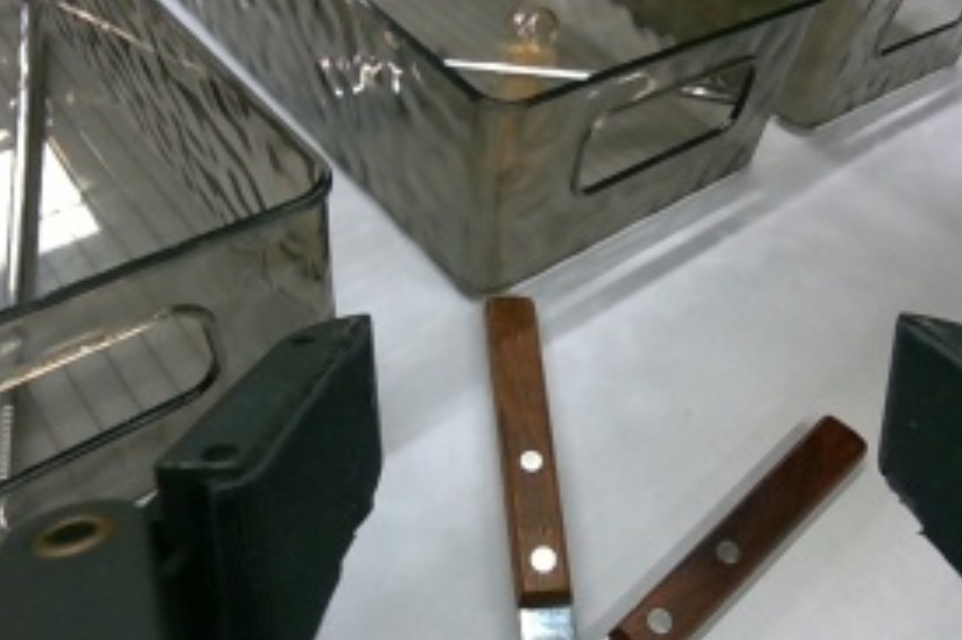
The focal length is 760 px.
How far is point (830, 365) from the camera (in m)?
0.254
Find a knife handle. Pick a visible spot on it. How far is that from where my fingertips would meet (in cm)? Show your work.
Where the fingertips would meet: pixel (642, 352), depth ≈ 11.2 cm
Knife handle: pixel (669, 617), depth ≈ 17.9 cm
Ahead = object depth - fingertip depth = 17.9 - 11.2 = 6.7 cm
Right of the fingertips ≈ 1.3 cm
Down from the fingertips ≈ 6.7 cm
Straight-line distance = √(ahead² + right² + down²) = √(6.7² + 1.3² + 6.7²) = 9.6 cm
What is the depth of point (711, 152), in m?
0.287
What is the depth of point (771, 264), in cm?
28.4
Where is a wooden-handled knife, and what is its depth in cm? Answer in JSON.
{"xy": [515, 347], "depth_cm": 22.7}
